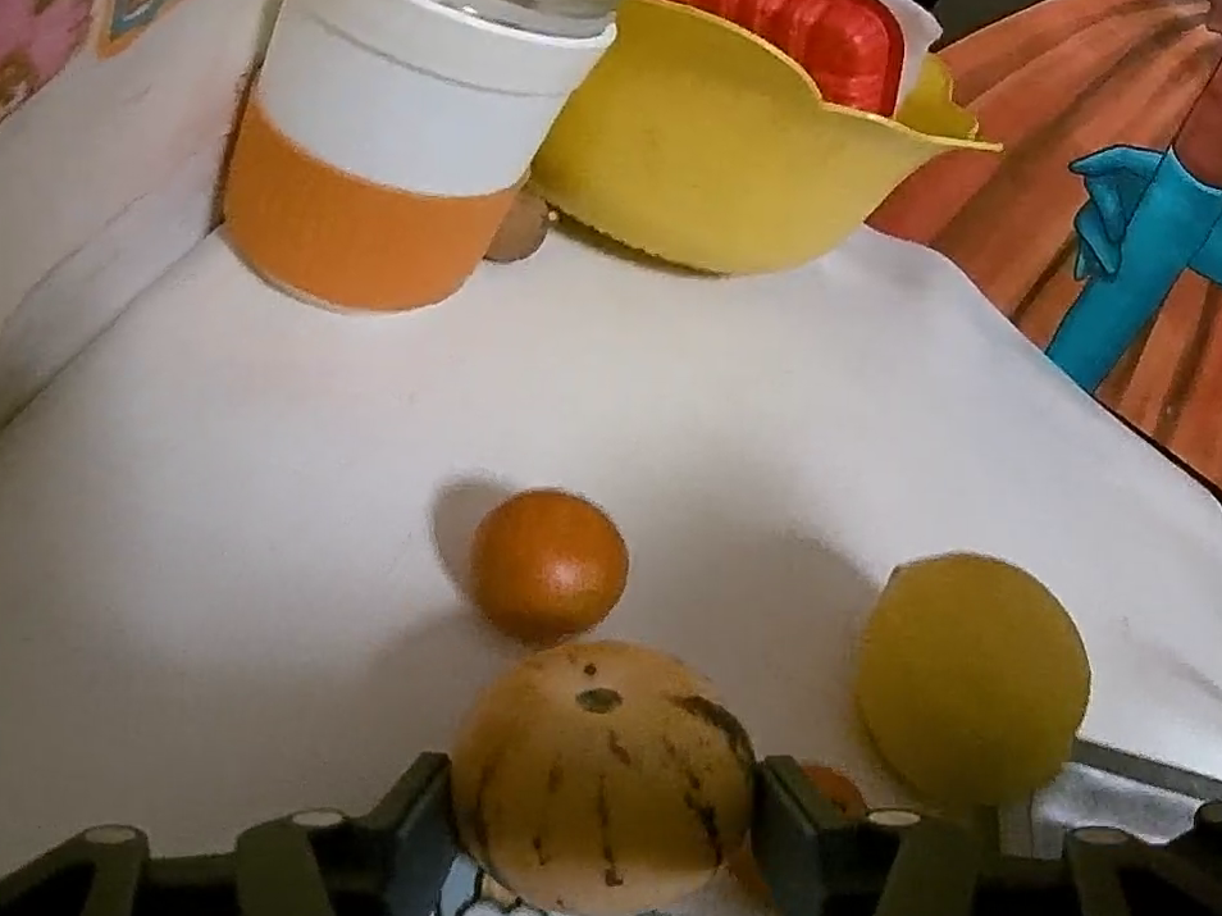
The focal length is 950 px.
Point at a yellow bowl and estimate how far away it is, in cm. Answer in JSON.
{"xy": [698, 149], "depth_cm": 26.5}
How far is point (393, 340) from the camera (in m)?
0.24
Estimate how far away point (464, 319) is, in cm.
26.2
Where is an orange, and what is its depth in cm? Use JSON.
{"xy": [548, 559], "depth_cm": 18.8}
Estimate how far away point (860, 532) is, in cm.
28.3
